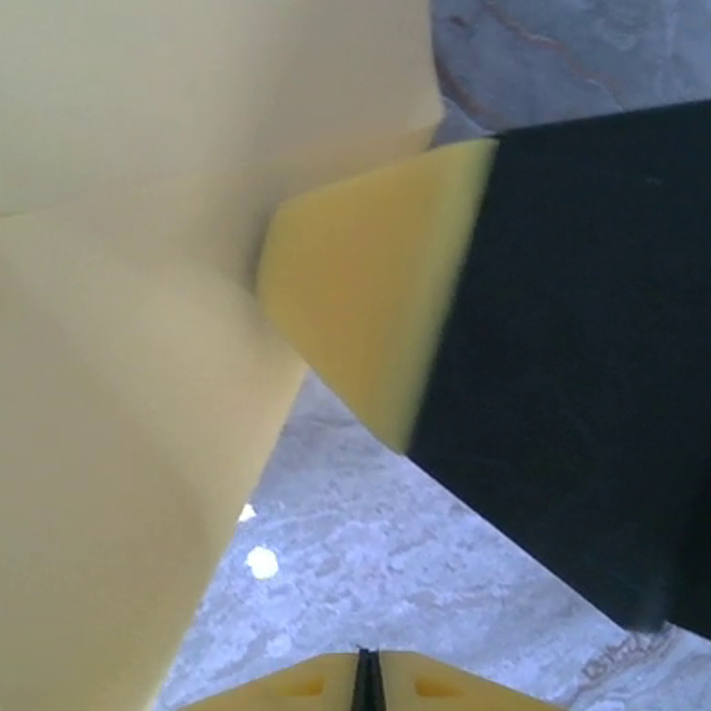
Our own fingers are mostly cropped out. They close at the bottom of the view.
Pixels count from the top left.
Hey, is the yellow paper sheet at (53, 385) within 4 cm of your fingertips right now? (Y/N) N
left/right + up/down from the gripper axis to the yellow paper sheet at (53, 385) left 4.2 cm, up 3.6 cm
